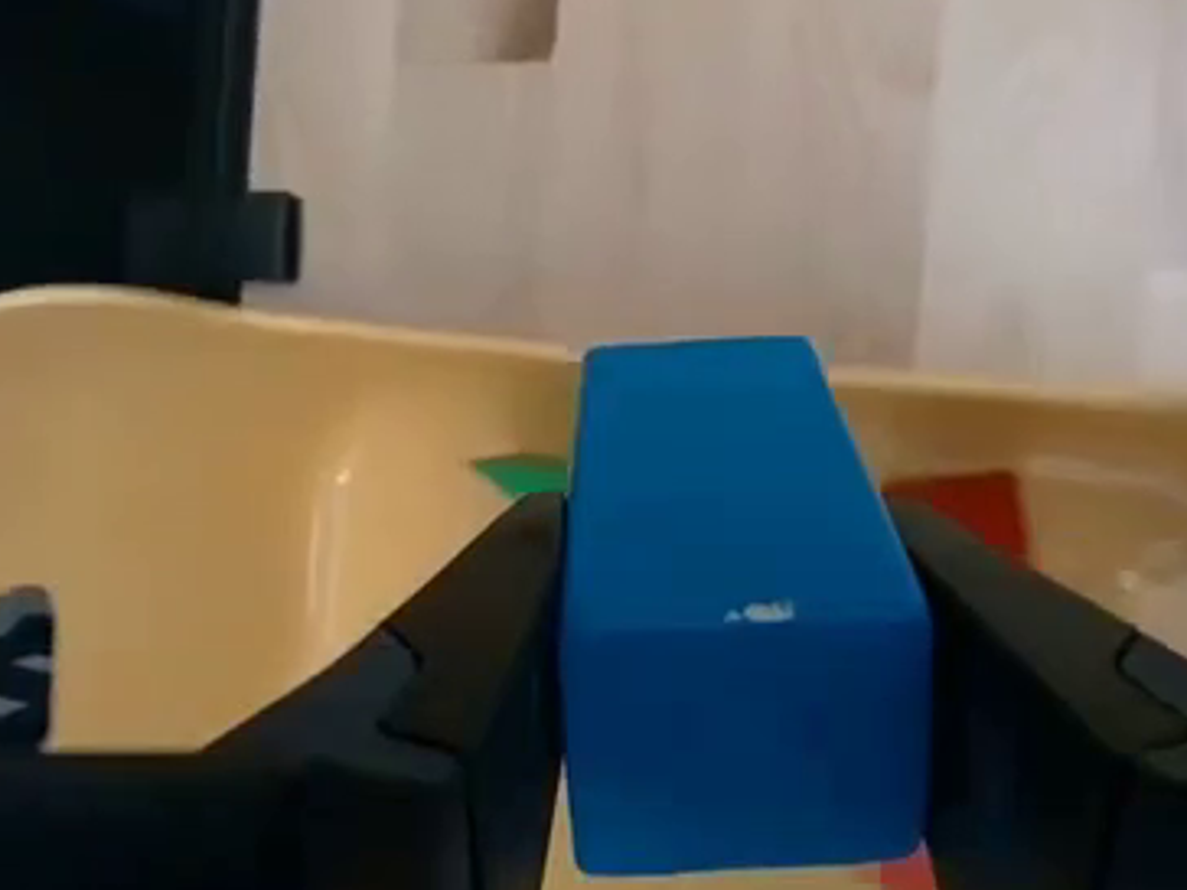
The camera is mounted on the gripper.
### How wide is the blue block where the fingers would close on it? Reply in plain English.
A grasp on the blue block requires a jaw opening of about 28 mm.

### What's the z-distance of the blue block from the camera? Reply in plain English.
From where the picture was taken, the blue block is about 85 mm away.

